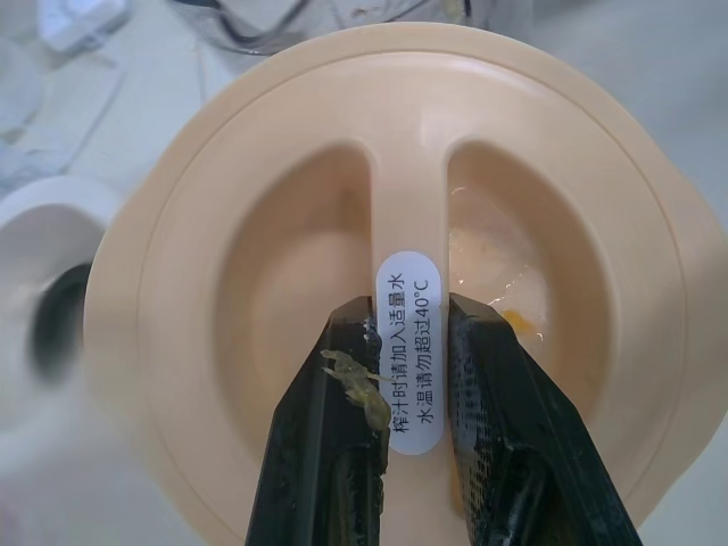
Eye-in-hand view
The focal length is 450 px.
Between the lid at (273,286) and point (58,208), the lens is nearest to the lid at (273,286).
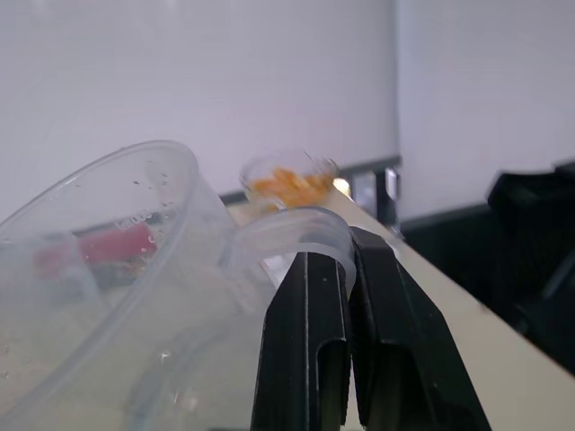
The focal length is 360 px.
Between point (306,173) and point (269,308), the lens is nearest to point (269,308).
